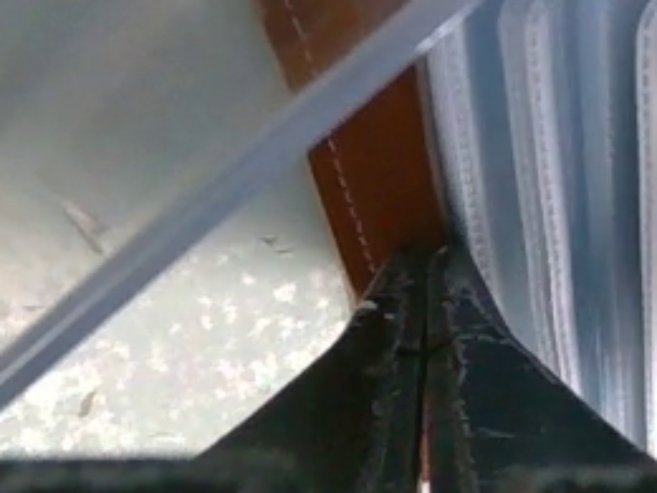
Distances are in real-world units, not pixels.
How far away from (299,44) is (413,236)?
0.033 metres

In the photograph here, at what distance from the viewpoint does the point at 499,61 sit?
121 millimetres

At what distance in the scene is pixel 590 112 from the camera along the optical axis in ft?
0.415

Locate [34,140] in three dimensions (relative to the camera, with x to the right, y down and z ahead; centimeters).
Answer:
(-3.0, -1.1, 11.3)

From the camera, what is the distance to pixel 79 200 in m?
0.121

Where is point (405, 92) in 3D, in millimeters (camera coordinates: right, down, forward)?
(9, -18, 125)

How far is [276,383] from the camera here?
15.5 cm

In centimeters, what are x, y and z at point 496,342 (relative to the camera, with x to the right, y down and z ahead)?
(1.6, 0.9, 10.6)

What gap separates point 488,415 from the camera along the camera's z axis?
0.088m

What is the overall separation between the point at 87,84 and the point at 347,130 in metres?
0.031

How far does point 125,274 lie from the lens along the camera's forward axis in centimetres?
13.1

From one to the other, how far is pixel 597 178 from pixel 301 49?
0.137ft

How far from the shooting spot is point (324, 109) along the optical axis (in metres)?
0.122

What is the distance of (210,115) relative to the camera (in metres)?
0.121

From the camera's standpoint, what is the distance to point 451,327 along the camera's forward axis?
0.362 feet
